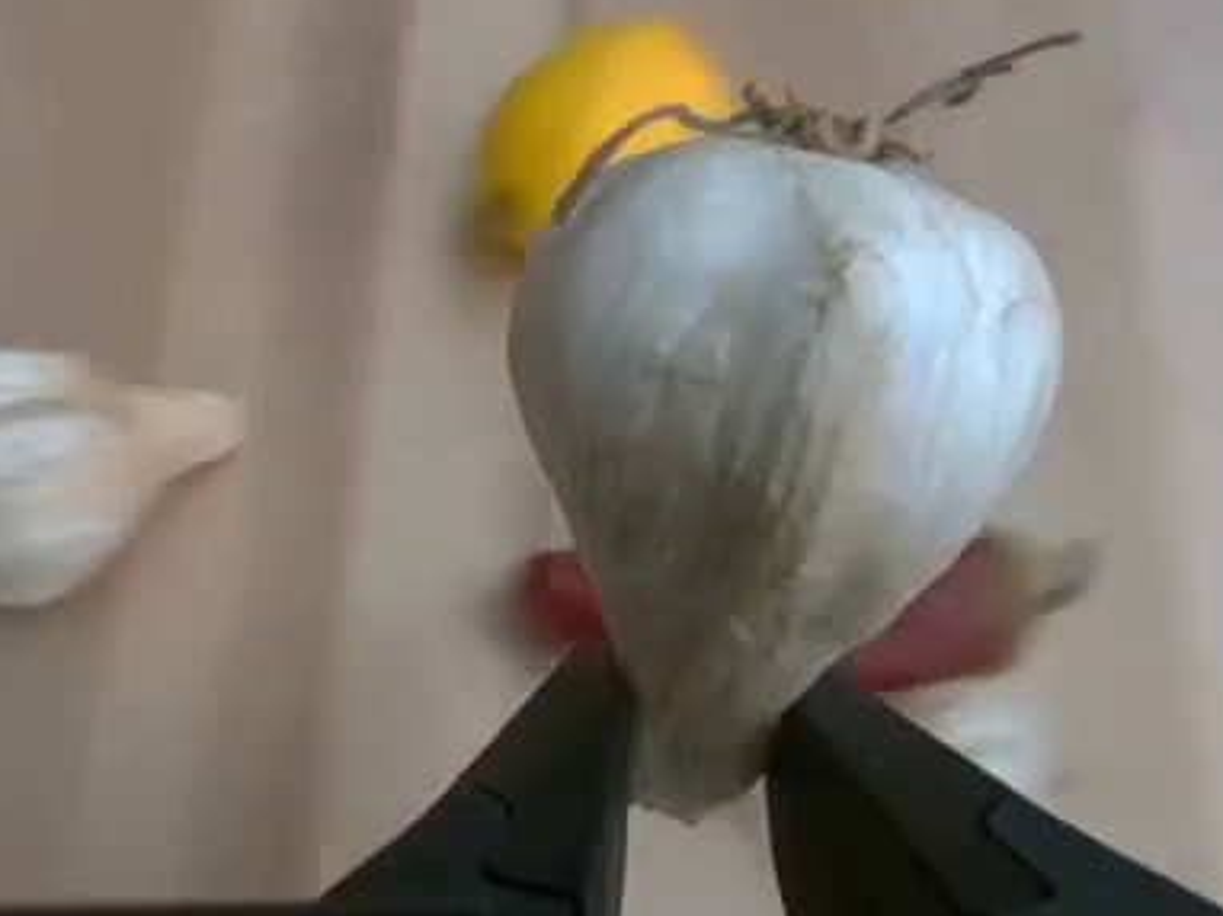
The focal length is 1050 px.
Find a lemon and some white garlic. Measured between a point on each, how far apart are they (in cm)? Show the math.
Lemon: pixel (625, 68), depth ≈ 22.4 cm
White garlic: pixel (789, 334), depth ≈ 6.7 cm
Offset across the image ≈ 8.3 cm
Depth offset = 22.4 − 6.7 = 15.7 cm
Straight-line distance = √(offset across the image² + depth offset²) = √(8.3² + 15.7²) = 17.8 cm
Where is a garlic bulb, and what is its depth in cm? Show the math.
Pixel: (43, 449)
Edges: (58, 596), (70, 357)
Apparent size = √((70 − 58)² + (596 − 357)²) = 239 px
Physical size ≈ 4.3 cm
Depth = focal length × physical size / apparent size = 1050 × 4.3 / 239 = 18.9 cm
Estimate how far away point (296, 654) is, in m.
0.22
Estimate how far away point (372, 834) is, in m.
0.21
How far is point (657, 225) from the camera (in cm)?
7.2
